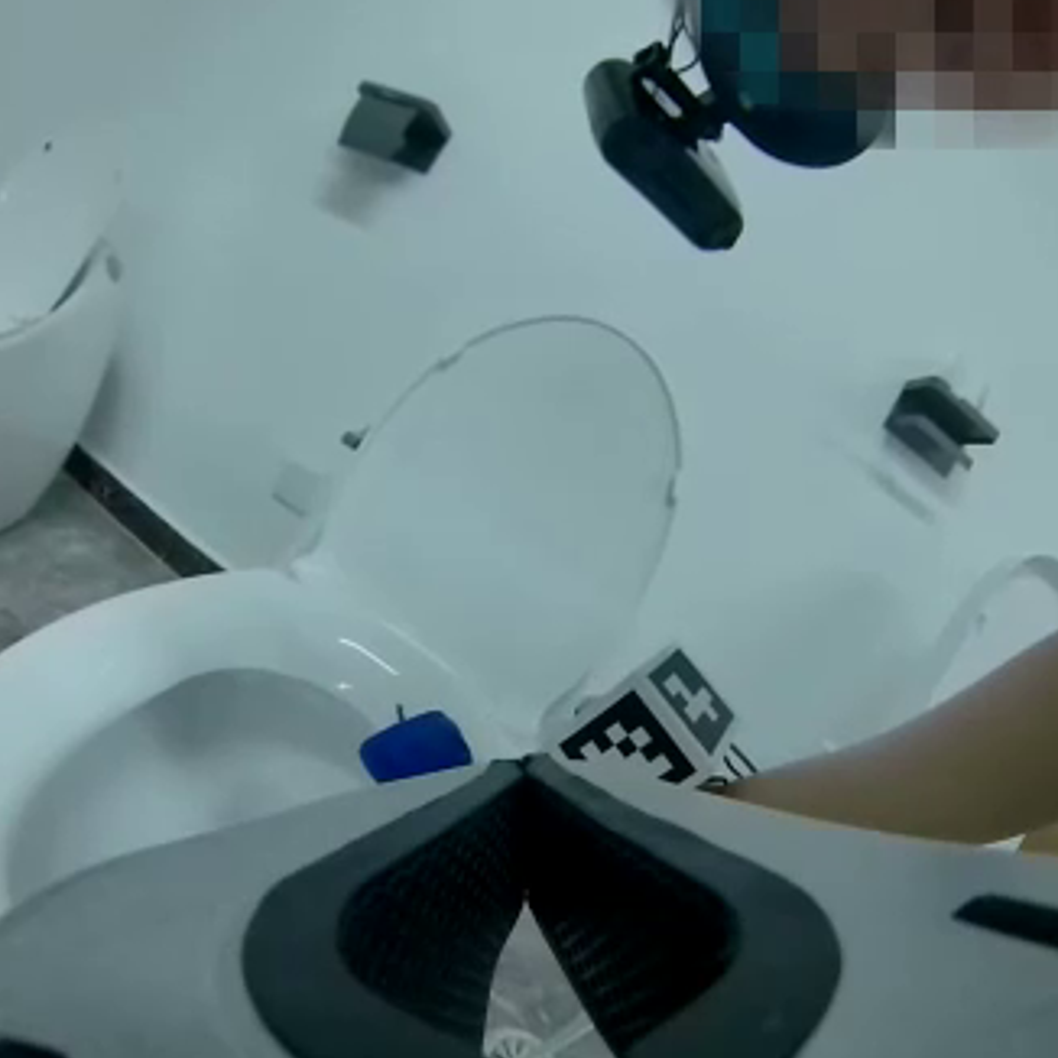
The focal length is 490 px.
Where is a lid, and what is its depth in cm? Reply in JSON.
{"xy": [501, 517], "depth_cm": 53.1}
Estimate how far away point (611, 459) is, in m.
0.518
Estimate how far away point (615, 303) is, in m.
0.795
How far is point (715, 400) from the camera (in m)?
0.789
